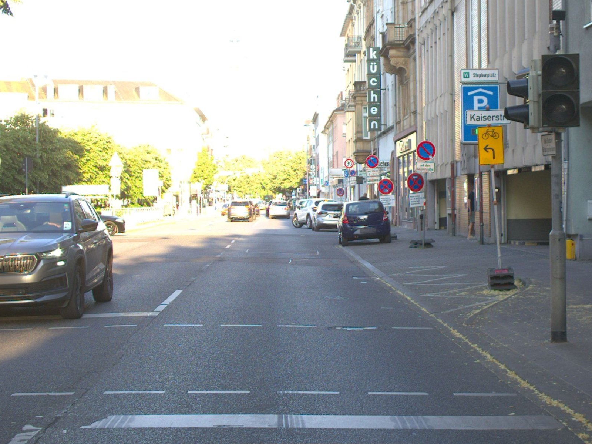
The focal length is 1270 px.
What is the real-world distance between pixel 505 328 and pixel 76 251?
571 cm

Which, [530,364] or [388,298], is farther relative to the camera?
[388,298]

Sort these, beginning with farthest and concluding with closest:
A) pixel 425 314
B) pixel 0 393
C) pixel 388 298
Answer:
pixel 388 298 > pixel 425 314 > pixel 0 393

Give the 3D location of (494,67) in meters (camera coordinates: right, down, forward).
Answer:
(5.27, -4.09, 33.63)

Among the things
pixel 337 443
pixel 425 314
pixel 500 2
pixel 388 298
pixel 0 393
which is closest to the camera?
pixel 337 443

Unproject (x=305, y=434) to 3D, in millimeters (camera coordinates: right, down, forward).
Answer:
(65, 1395, 8388)

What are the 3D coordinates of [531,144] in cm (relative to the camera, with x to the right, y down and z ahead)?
(602, -196, 3234)

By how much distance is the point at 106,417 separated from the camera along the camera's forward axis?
29.4ft

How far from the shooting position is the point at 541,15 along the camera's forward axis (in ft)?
102

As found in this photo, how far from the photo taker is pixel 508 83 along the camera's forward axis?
1324 inches

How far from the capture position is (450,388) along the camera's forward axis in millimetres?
10463

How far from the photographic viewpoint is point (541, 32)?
31.0m

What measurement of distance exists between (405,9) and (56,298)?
5402cm

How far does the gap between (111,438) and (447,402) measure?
276 centimetres

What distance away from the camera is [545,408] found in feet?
30.9

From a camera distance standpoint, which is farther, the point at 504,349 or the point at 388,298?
the point at 388,298

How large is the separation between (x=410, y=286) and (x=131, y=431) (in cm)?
1449

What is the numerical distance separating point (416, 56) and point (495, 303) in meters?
41.7

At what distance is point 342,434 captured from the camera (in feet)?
27.4

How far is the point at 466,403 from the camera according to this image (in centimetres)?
975

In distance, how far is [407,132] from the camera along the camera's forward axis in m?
65.8

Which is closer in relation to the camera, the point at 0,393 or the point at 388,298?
the point at 0,393

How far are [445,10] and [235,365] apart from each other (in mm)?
40217
